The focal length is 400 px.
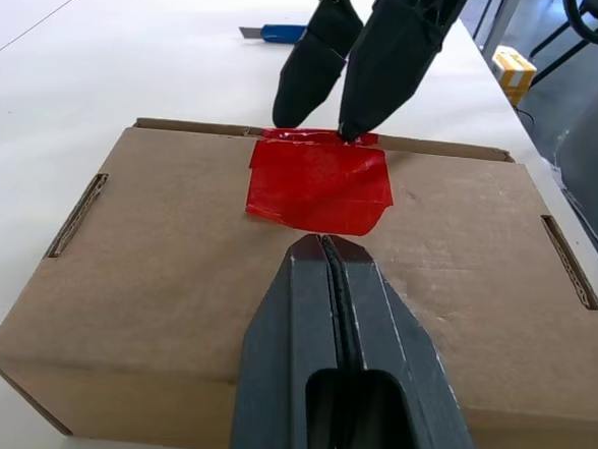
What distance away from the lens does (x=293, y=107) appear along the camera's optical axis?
0.635ft

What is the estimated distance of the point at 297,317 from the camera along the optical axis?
6.4 cm

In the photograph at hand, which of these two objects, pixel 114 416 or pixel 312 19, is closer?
pixel 114 416

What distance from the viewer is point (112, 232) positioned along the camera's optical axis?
0.353 feet

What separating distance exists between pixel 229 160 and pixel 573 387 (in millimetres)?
109

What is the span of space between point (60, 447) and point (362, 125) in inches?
5.55

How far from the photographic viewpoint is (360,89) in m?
0.136

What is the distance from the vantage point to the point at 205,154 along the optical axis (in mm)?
131

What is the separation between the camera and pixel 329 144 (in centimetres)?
13.7

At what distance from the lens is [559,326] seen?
97mm

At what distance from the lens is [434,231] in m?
0.115

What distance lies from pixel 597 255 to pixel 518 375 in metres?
0.144

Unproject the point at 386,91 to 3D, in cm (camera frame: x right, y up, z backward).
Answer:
(3.0, 4.5, -13.6)

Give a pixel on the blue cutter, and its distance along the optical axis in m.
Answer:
(274,33), 0.318 m

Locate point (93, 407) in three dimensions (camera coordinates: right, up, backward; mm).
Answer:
(-52, -46, -99)

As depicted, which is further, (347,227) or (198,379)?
(347,227)

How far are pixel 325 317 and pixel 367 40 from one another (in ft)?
0.329

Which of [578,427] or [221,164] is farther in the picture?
[221,164]
